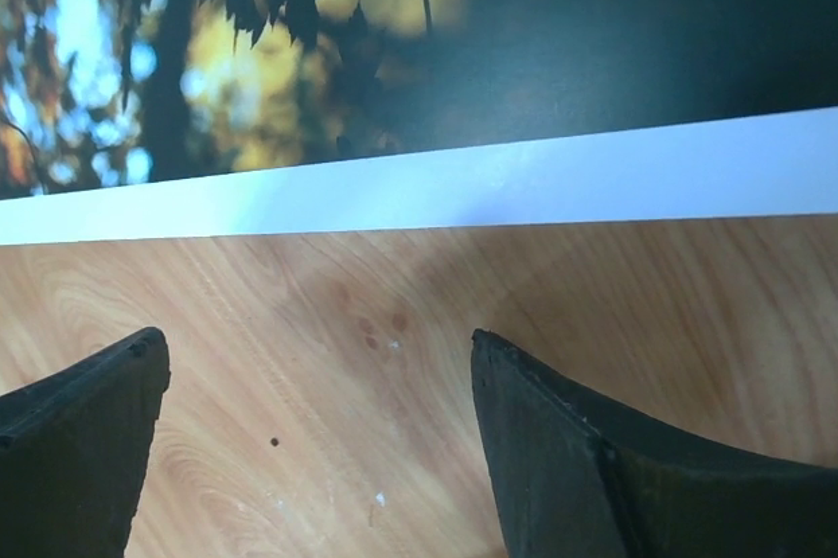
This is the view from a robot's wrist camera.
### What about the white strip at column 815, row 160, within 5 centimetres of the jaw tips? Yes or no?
no

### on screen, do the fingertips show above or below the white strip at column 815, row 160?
below

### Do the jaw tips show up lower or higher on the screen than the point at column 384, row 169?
lower

